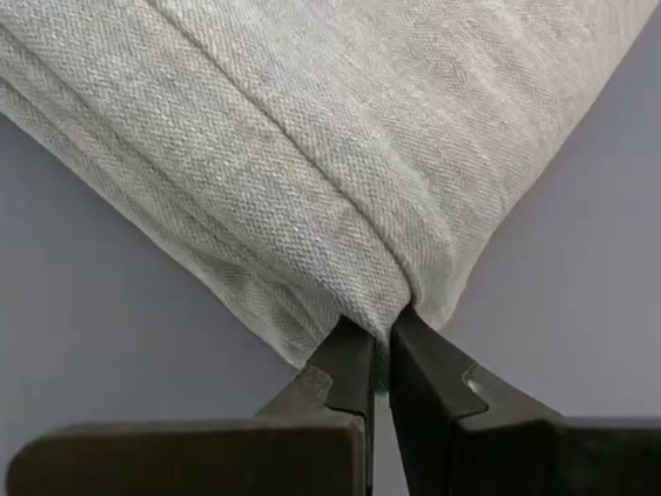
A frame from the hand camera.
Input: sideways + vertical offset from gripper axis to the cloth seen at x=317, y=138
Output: Left by 15 millimeters, up by 45 millimeters.
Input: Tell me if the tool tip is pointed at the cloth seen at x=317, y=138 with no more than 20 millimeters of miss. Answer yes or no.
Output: No.
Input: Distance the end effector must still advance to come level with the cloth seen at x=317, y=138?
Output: 7 millimeters.
